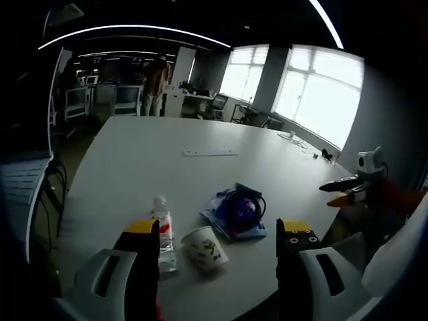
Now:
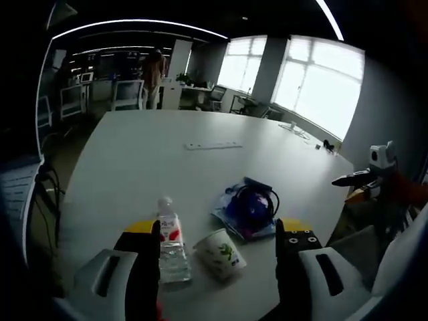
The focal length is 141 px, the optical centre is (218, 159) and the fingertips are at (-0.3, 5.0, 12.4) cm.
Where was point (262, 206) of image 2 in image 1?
[250, 210]
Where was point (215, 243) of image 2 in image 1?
[200, 238]
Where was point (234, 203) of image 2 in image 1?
[223, 206]
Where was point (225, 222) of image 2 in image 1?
[213, 222]
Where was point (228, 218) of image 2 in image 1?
[216, 219]
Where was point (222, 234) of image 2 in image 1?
[207, 231]
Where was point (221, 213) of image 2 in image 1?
[210, 214]
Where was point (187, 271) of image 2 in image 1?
[174, 263]
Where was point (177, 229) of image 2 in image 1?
[167, 224]
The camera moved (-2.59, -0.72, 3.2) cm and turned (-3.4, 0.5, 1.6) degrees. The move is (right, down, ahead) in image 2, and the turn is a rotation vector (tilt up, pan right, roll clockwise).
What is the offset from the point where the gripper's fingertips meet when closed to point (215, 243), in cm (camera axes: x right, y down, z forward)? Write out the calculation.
Match in image 1: (200, 238)
Lens distortion: too large to triangulate
Depth ≈ 19.8 cm
Right of the camera ≈ -0.4 cm
Down from the camera ≈ 13.5 cm
From the fingertips = (right, down, depth) − fingertips = (-0.4, 13.5, 19.8) − (-0.3, 5.0, 12.4) = (-0.1, 8.5, 7.4) cm
Between the fingers? no
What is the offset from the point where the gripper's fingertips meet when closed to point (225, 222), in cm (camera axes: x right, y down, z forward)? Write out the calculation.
Match in image 1: (213, 222)
Lens distortion: too large to triangulate
Depth ≈ 27.8 cm
Right of the camera ≈ 1.6 cm
Down from the camera ≈ 13.3 cm
From the fingertips = (right, down, depth) − fingertips = (1.6, 13.3, 27.8) − (-0.3, 5.0, 12.4) = (1.9, 8.3, 15.4) cm
Between the fingers? no
